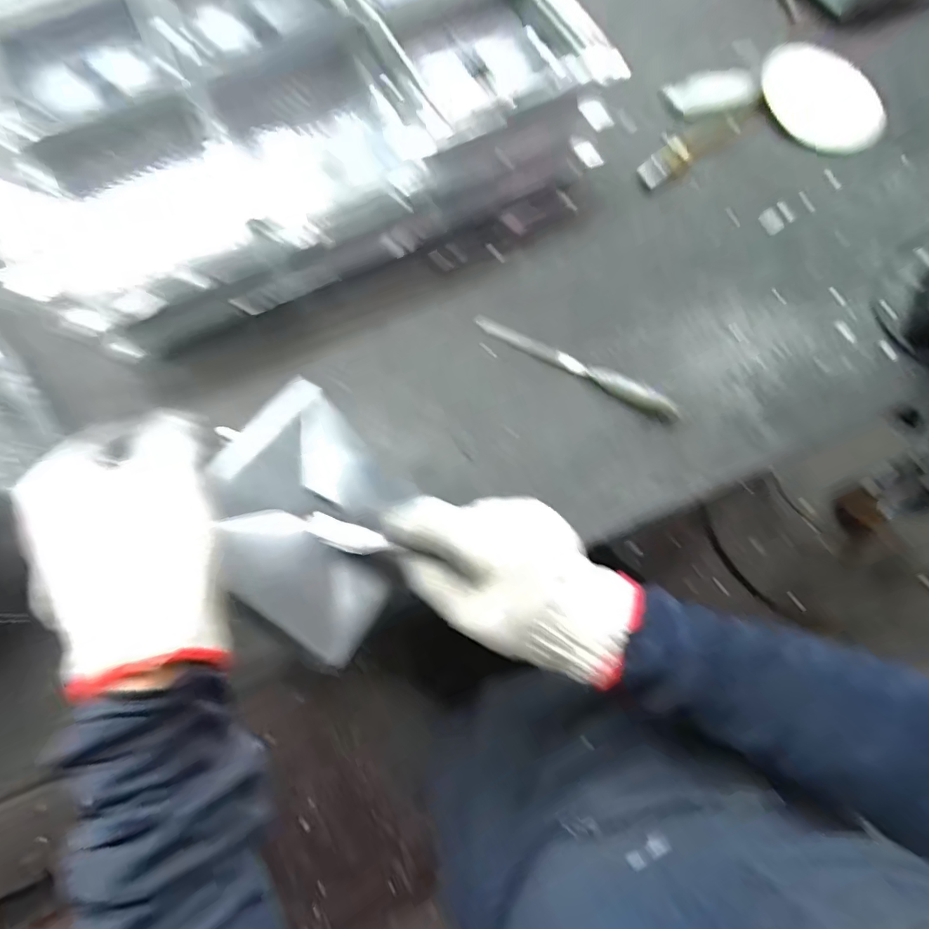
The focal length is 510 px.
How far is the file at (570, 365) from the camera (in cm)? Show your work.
Opposite edges: (478, 316), (680, 416)
Real size ~ 18.4 cm
Size in pixels = sqrt((680 - 478)**2 + (416 - 316)**2) = 225 px
Depth = focal length * real size / size in pixels = 510 * 18.4 / 225 = 41.7 cm
